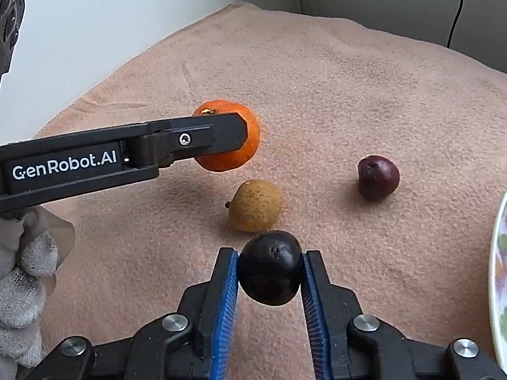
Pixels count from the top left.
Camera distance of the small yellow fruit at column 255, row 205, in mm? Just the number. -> 168
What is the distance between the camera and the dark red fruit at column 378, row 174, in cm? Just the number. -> 17
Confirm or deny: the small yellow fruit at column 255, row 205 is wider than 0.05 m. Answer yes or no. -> No.
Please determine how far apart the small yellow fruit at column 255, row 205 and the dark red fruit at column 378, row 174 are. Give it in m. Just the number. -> 0.07
